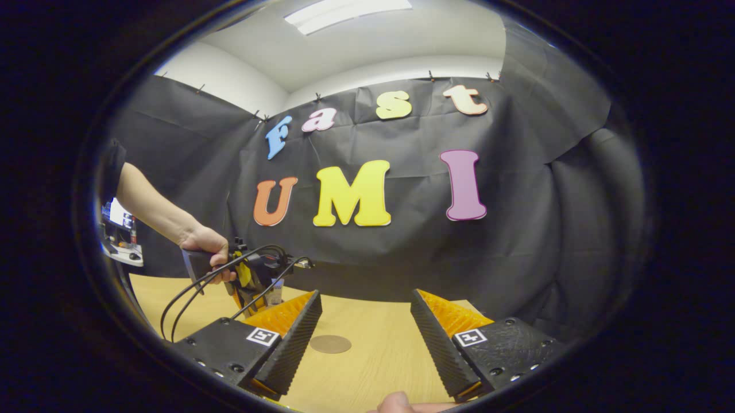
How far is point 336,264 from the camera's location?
2.291 feet

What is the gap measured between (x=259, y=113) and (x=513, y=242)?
7.043ft

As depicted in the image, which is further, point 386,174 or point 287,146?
point 287,146

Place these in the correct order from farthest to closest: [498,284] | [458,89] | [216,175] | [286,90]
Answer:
1. [286,90]
2. [216,175]
3. [458,89]
4. [498,284]

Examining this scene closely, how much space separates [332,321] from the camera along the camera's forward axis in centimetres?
44.7

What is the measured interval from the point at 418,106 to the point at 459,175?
0.510 metres

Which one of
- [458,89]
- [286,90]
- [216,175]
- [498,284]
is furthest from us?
[286,90]

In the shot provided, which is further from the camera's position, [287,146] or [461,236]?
[287,146]

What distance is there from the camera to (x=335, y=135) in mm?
924

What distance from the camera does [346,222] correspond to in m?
0.743

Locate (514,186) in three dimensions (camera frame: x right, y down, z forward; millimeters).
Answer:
(541, -107, 524)

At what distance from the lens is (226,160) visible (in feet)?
3.471

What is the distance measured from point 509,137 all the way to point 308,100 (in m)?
1.414

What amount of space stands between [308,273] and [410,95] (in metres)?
1.159

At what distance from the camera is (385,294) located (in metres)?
0.620

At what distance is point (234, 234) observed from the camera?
3.281 feet

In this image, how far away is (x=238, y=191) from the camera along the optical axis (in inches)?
42.48

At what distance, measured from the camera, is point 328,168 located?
866mm

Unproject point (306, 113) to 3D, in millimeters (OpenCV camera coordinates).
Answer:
(-454, -812, 1098)

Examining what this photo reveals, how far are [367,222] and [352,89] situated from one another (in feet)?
3.440

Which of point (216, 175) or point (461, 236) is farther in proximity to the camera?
point (216, 175)

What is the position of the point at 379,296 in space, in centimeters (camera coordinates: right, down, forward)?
(3.6, 36.0, 62.5)

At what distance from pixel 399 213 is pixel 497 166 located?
0.449m
